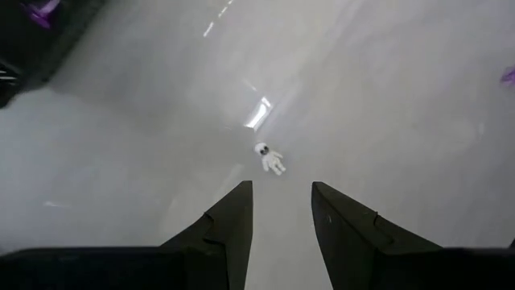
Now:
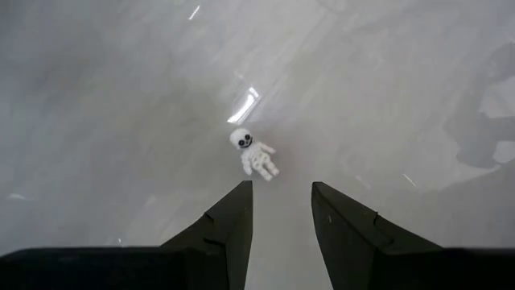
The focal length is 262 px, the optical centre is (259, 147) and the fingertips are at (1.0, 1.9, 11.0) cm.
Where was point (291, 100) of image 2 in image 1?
[300, 107]
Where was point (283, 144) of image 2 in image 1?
[292, 148]
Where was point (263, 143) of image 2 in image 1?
[275, 151]
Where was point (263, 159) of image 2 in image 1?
[275, 161]
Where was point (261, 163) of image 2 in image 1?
[274, 164]
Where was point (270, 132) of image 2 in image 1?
[281, 138]
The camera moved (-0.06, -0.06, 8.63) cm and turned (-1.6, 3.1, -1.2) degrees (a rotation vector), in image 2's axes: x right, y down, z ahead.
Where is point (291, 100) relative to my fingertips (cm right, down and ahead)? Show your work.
In image 1: (300, 107)
Lens distortion: too large to triangulate
Depth ~ 15.9 cm
Right of the camera = (x - centre x) * depth / focal length = (291 - 259) * 15.9 / 262 = 1.9 cm
Down from the camera = (y - centre y) * depth / focal length = (100 - 147) * 15.9 / 262 = -2.9 cm
From the fingertips = (right, down, depth) - fingertips = (1.9, -2.9, 15.9) - (1.0, 1.9, 11.0) = (0.9, -4.8, 4.9) cm
Between the fingers? no
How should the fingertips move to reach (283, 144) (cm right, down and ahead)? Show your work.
In image 1: (292, 148)
Lens distortion: small
Without the rotation = (292, 148) rotated by (1.6, -3.1, 1.2) degrees = (278, 141)
Parallax in x = 278 - 283 = -5 px, too small to triangulate
Depth ~ 16.2 cm
Right of the camera = (x - centre x) * depth / focal length = (283 - 259) * 16.2 / 262 = 1.5 cm
Down from the camera = (y - centre y) * depth / focal length = (144 - 147) * 16.2 / 262 = -0.2 cm
From the fingertips = (right, down, depth) - fingertips = (1.5, -0.2, 16.2) - (1.0, 1.9, 11.0) = (0.5, -2.1, 5.2) cm
Between the fingers? no
